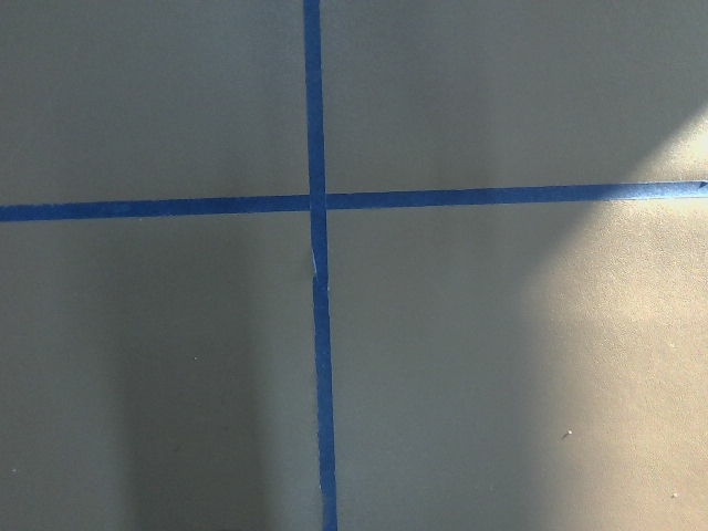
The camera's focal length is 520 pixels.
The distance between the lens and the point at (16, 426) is 14.3 in.
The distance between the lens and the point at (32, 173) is 13.7 in.
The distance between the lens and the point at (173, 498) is 14.7 in.
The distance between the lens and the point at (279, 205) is 14.1 in.
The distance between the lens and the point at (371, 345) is 14.6 in.
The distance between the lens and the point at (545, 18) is 14.2 in.
